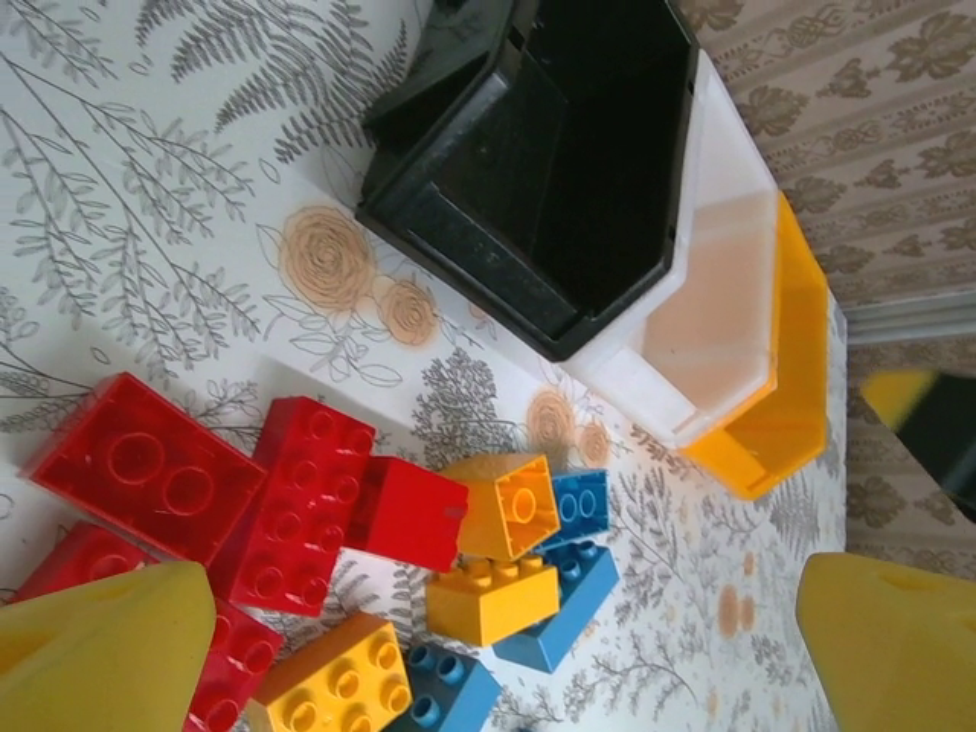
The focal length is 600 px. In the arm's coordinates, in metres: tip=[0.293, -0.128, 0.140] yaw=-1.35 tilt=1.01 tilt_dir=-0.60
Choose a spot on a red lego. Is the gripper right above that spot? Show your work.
Red lego: at (276, 563)
Going straight down, the gripper lands at: (219, 539)
Error right in the image: about 0.019 m
Error up in the image: about -0.009 m
Image right, in the arm's axes = (cos(yaw), sin(yaw)) = (cos(-1.35), sin(-1.35)) = (0.219, -0.976)
Image up, in the arm's axes = (-sin(yaw), cos(yaw)) = (0.976, 0.219)
Move = error right * image right + error up * image up = 0.019 * (0.219, -0.976) + (-0.009) * (0.976, 0.219) = (-0.005, -0.021) m
Goal = tip + move = (0.293, -0.128) + (-0.005, -0.021) = (0.288, -0.149) m
Distance to move = sqrt((-0.005)^2 + (-0.021)^2) = 0.022 m
Lined up (within 0.02 m)? 0.022 >= 0.02, so no
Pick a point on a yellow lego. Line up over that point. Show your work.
Yellow lego: at (485, 601)
Going straight down, the gripper lands at: (219, 539)
Error right in the image: about 0.097 m
Error up in the image: about -0.032 m
Image right, in the arm's axes = (cos(yaw), sin(yaw)) = (cos(-1.35), sin(-1.35)) = (0.219, -0.976)
Image up, in the arm's axes = (-sin(yaw), cos(yaw)) = (0.976, 0.219)
Move = error right * image right + error up * image up = 0.097 * (0.219, -0.976) + (-0.032) * (0.976, 0.219) = (-0.010, -0.102) m
Goal = tip + move = (0.293, -0.128) + (-0.010, -0.102) = (0.283, -0.230) m
Distance to move = sqrt((-0.010)^2 + (-0.102)^2) = 0.102 m
Lined up to begin with (within 0.02 m)? 0.102 >= 0.02, so no
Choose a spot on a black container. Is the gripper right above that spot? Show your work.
Black container: at (523, 176)
Going straight down, the gripper lands at: (219, 539)
Error right in the image: about 0.155 m
Error up in the image: about 0.168 m
Image right, in the arm's axes = (cos(yaw), sin(yaw)) = (cos(-1.35), sin(-1.35)) = (0.219, -0.976)
Image up, in the arm's axes = (-sin(yaw), cos(yaw)) = (0.976, 0.219)
Move = error right * image right + error up * image up = 0.155 * (0.219, -0.976) + 0.168 * (0.976, 0.219) = (0.198, -0.114) m
Goal = tip + move = (0.293, -0.128) + (0.198, -0.114) = (0.491, -0.242) m
Distance to move = sqrt(0.198^2 + (-0.114)^2) = 0.228 m
Lined up (within 0.02 m)? 0.228 >= 0.02, so no
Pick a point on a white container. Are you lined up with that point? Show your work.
White container: at (687, 354)
Going straight down, the gripper lands at: (219, 539)
Error right in the image: about 0.274 m
Error up in the image: about 0.084 m
Image right, in the arm's axes = (cos(yaw), sin(yaw)) = (cos(-1.35), sin(-1.35)) = (0.219, -0.976)
Image up, in the arm's axes = (-sin(yaw), cos(yaw)) = (0.976, 0.219)
Move = error right * image right + error up * image up = 0.274 * (0.219, -0.976) + 0.084 * (0.976, 0.219) = (0.142, -0.249) m
Goal = tip + move = (0.293, -0.128) + (0.142, -0.249) = (0.435, -0.377) m
Distance to move = sqrt(0.142^2 + (-0.249)^2) = 0.287 m
Lined up (within 0.02 m)? 0.287 >= 0.02, so no
